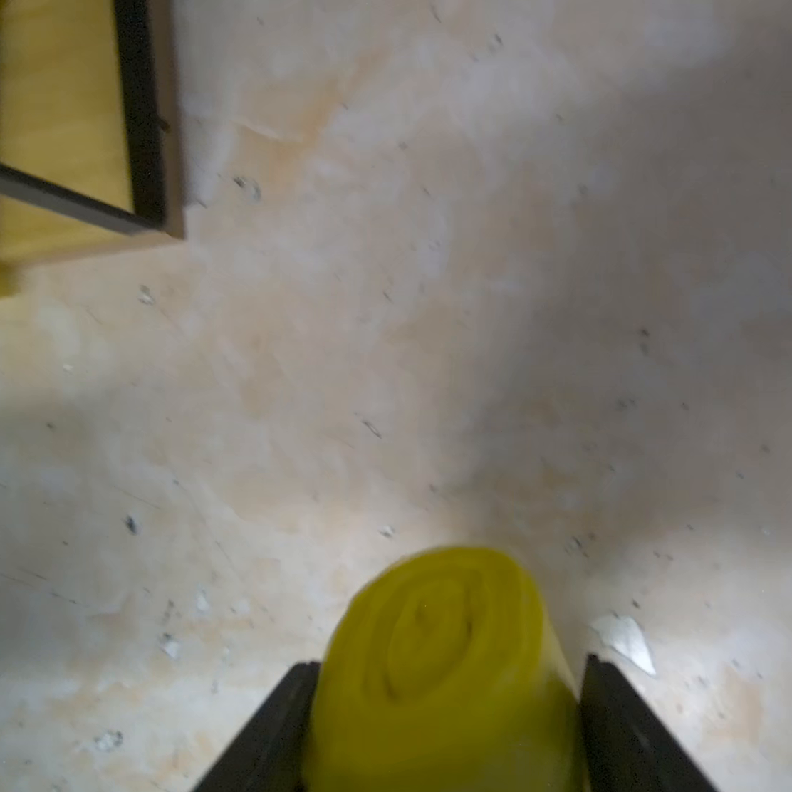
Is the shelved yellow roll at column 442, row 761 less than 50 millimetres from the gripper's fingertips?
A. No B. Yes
B. Yes

